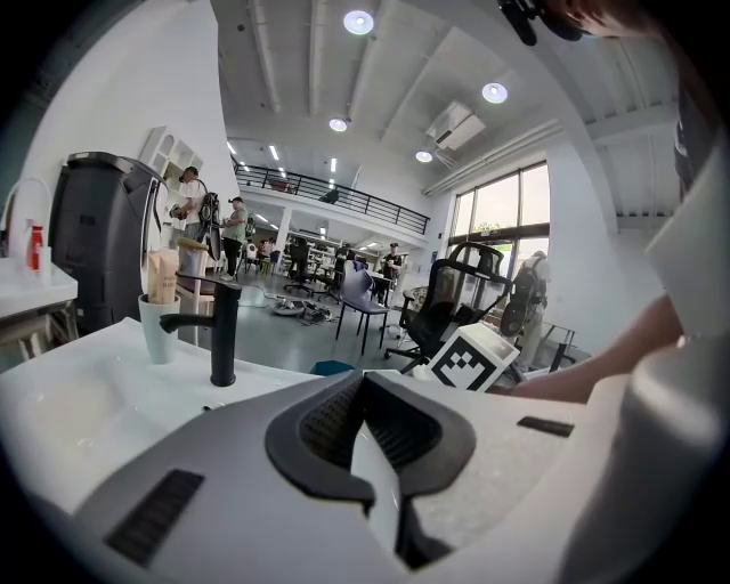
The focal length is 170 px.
As far as I can tell, point (319,185) is eighteen feet from the camera.
The distance from point (230,391) to point (420,324) is four feet.
Point (420,324) sits four feet from the camera.
Point (516,293) appears at a camera distance of five feet.
The image puts point (346,227) at a depth of twenty feet.
Seen from the camera, point (416,258) lies at a depth of twenty-two feet.
Of the pair point (281,245) and the black faucet located at (218,337), the one farther out is point (281,245).
